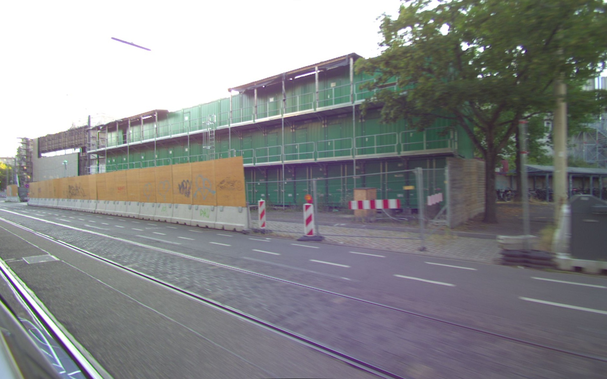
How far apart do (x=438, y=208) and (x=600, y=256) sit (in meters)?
7.45

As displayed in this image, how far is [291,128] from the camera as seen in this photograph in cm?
2064

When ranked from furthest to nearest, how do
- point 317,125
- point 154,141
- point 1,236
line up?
point 154,141 → point 317,125 → point 1,236

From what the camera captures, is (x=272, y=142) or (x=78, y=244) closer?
(x=78, y=244)

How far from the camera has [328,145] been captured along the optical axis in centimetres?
1909

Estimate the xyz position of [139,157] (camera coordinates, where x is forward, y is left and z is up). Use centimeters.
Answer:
(3229, 1629, 306)

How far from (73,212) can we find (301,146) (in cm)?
2278

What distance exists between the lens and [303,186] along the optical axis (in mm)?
20267

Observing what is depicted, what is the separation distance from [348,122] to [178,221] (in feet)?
35.0

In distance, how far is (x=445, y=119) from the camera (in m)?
15.3

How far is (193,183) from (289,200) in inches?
290

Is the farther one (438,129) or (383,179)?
(383,179)

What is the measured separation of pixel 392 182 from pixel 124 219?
55.7 ft

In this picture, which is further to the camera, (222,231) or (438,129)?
(438,129)

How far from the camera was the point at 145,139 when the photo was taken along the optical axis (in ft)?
96.6

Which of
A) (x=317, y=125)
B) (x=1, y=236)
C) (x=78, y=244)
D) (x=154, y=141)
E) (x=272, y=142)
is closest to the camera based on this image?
(x=78, y=244)

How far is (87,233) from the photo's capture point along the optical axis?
12.1 m

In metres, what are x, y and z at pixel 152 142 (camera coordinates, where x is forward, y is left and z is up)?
(30.97, 14.33, 4.40)

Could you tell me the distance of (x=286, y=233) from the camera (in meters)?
11.8

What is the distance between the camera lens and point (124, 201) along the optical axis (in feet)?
68.6

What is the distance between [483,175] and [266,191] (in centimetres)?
1318

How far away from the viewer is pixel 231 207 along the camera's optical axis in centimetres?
1316

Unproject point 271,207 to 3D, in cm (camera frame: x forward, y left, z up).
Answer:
(2165, 187, -124)
